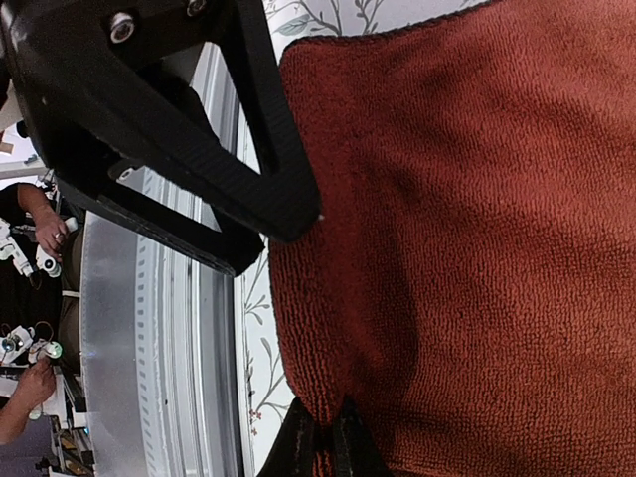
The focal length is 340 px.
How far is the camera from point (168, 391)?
0.695ft

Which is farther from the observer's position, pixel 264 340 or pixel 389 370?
pixel 264 340

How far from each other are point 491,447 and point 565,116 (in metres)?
0.087

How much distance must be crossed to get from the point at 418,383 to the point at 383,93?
0.308ft

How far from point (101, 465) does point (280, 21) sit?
2.180 feet

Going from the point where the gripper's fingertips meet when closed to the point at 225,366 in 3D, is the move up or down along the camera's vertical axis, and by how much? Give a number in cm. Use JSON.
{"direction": "down", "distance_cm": 2.7}

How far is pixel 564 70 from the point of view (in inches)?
2.67

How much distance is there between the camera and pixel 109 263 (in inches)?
14.46

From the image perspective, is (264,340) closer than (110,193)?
No

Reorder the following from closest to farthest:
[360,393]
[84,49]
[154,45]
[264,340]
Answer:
[84,49]
[154,45]
[360,393]
[264,340]

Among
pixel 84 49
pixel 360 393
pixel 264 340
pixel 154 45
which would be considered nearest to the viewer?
pixel 84 49

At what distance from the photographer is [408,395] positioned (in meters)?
0.086

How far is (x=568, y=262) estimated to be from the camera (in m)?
0.066

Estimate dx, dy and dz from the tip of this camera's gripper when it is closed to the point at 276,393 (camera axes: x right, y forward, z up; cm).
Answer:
(-2.0, 4.5, -1.7)

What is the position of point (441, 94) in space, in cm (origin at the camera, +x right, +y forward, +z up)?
(3.8, 9.4, 4.3)

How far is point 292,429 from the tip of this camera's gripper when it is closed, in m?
0.023

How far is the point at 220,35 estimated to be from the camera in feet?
0.271

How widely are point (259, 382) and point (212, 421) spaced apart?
0.066 meters

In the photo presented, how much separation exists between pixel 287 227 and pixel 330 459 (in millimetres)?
64

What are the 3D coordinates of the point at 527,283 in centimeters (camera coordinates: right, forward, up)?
(5.1, 7.2, -1.2)

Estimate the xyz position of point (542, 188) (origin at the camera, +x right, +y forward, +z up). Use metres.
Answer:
(0.055, 0.071, 0.012)

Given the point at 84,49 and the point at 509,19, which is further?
the point at 509,19

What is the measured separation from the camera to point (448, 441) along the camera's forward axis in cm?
7.6

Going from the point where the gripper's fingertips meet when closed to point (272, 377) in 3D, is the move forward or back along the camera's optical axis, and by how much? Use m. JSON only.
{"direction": "forward", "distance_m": 0.048}

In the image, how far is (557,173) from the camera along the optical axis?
0.228 ft

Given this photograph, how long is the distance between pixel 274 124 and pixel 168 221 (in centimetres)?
4.9

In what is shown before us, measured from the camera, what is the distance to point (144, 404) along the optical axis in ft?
0.798
